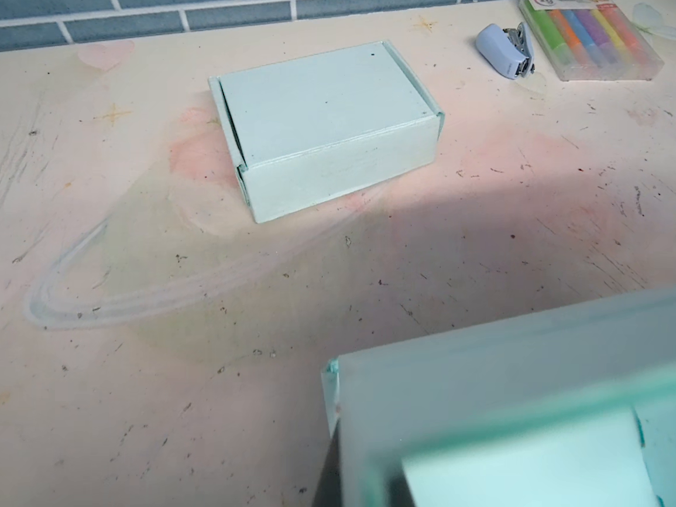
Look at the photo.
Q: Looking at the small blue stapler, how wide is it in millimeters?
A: 50 mm
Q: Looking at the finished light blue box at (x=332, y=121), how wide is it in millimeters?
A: 156 mm
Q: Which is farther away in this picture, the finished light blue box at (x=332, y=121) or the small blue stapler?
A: the small blue stapler
